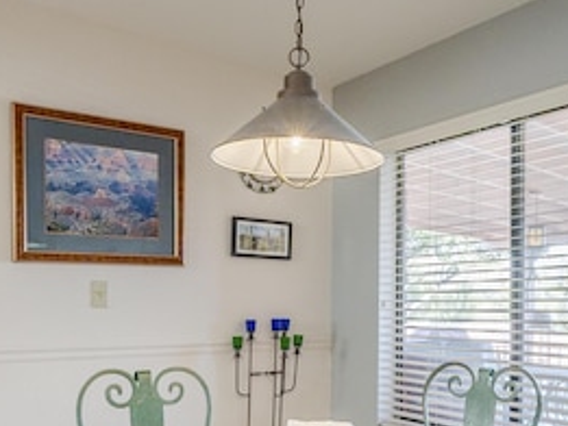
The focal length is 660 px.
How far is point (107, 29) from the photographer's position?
314 centimetres

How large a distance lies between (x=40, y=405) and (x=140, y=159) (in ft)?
3.82

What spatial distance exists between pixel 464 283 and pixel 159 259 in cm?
142

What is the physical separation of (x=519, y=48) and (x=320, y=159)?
1.36m

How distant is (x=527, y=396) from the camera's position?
104 inches

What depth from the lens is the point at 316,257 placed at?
145 inches

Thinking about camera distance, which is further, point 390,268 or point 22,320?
point 390,268

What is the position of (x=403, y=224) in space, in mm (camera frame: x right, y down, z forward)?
(627, 72, 3430)

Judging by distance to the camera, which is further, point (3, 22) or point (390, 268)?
point (390, 268)

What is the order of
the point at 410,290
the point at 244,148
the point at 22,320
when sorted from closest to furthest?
the point at 244,148 → the point at 22,320 → the point at 410,290

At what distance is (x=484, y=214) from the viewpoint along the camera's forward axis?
9.83 ft

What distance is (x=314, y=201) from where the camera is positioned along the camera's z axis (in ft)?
12.2

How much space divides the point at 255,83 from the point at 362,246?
101 centimetres

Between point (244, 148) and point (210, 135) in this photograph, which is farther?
point (210, 135)

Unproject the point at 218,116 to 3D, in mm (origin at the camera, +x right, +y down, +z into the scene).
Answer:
(-317, -464, 3425)

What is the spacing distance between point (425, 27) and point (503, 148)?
0.65 m

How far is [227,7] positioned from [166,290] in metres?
1.27

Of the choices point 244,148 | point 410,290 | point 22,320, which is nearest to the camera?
point 244,148

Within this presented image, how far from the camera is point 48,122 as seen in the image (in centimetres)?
291

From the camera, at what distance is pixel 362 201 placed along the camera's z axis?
11.7 ft

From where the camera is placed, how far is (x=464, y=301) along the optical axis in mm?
3013

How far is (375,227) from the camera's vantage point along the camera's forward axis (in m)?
3.47

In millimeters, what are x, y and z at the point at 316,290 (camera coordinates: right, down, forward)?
(187, 439, 3658)
